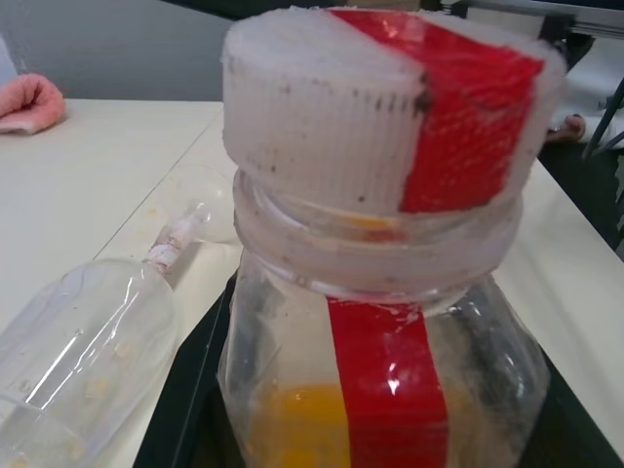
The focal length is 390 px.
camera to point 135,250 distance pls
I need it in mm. 327
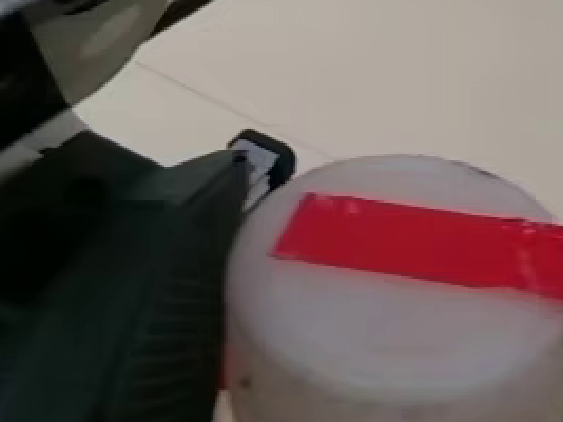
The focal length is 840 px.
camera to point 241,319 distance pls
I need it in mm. 88
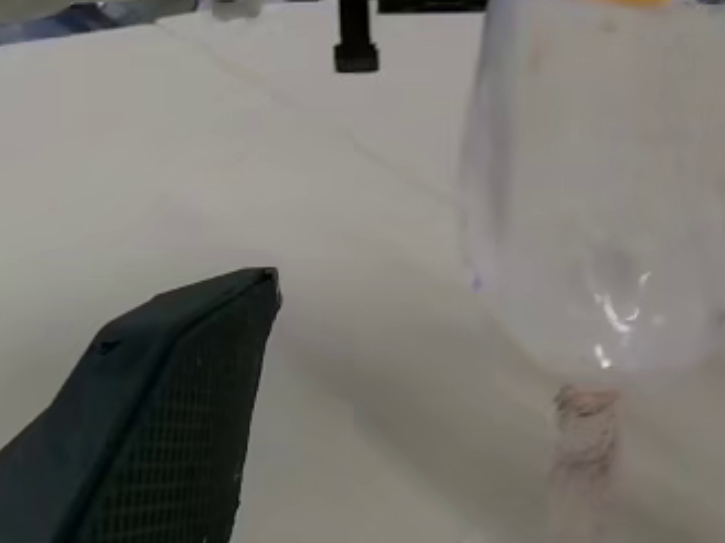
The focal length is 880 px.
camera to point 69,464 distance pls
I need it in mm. 65
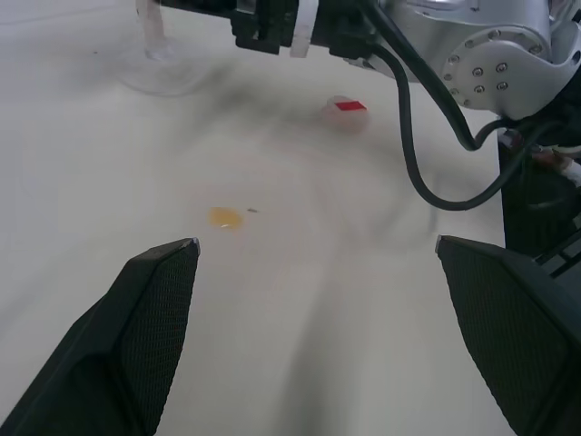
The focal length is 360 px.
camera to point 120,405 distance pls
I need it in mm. 61
